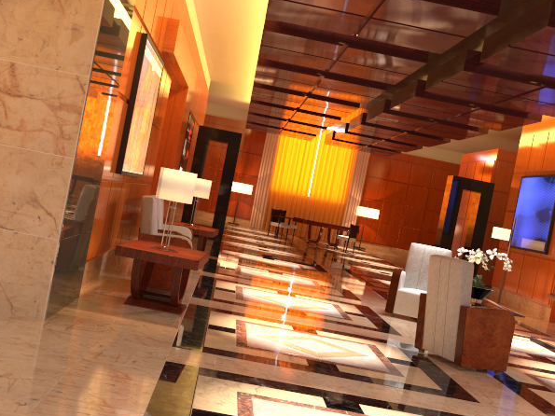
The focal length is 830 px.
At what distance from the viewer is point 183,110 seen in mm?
13808

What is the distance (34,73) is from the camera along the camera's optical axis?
5.92 metres

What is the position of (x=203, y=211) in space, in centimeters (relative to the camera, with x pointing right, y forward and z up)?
(-270, 3027, -12)

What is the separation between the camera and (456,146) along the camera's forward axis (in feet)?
94.9

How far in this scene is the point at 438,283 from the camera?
764 centimetres

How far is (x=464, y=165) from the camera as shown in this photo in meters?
23.7

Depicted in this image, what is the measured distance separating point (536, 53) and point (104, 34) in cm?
504

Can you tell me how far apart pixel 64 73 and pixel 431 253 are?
6.24 meters

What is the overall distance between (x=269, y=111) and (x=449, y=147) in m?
11.3

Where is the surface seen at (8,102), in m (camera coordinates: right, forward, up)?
(-1.92, 5.91, 0.76)

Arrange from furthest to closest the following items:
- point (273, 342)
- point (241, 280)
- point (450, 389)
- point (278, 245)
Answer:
point (278, 245)
point (241, 280)
point (273, 342)
point (450, 389)

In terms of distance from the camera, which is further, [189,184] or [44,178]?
[189,184]

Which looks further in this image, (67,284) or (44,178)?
(67,284)

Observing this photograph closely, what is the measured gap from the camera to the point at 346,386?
5719 millimetres

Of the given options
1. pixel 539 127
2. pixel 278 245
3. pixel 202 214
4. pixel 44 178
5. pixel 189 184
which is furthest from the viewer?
pixel 202 214

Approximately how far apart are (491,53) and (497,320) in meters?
3.61

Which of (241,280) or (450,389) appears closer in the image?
(450,389)

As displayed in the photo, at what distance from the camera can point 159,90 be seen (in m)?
10.3

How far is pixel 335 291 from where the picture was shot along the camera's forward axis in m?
12.3

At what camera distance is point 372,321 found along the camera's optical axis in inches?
379

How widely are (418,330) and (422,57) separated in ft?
13.9

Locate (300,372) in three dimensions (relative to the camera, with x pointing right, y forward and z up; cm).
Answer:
(17, 589, -118)

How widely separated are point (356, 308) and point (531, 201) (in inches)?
263
